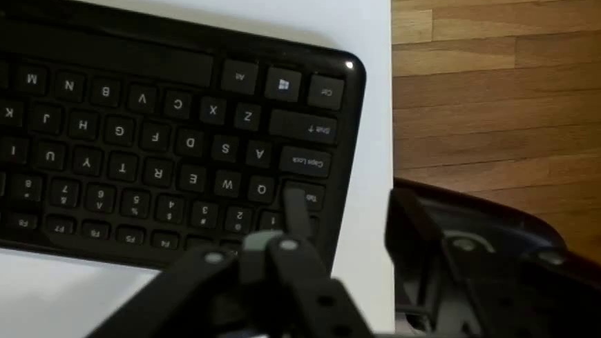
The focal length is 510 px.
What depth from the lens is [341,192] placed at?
289mm

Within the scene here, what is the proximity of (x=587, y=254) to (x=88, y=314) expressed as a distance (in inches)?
46.13

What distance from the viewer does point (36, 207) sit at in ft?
0.859

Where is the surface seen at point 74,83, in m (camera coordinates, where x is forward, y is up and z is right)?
(0.255, 0.045, -0.118)

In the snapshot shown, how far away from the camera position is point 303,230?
139 mm

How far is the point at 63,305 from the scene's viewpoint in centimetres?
28.9

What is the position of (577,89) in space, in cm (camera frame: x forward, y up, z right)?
(109.8, 16.3, 56.3)

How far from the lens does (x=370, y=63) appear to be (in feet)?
0.969

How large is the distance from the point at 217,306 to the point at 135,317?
2.2 cm

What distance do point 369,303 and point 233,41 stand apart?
180 millimetres

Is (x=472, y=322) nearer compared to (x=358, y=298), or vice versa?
(x=472, y=322)

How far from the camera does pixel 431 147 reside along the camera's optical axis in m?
1.077

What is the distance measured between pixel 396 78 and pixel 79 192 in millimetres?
855

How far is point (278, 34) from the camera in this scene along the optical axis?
0.284 metres

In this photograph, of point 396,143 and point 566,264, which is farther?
point 396,143

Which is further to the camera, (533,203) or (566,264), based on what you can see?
(533,203)

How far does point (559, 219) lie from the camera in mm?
1155

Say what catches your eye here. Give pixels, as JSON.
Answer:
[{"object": "Tab key", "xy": [314, 196]}]
